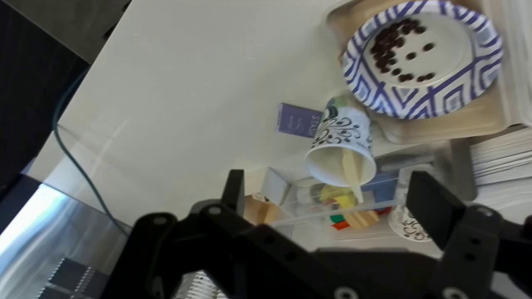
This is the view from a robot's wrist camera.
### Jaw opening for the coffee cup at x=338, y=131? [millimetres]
79 millimeters

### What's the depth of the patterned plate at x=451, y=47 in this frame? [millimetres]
319 millimeters

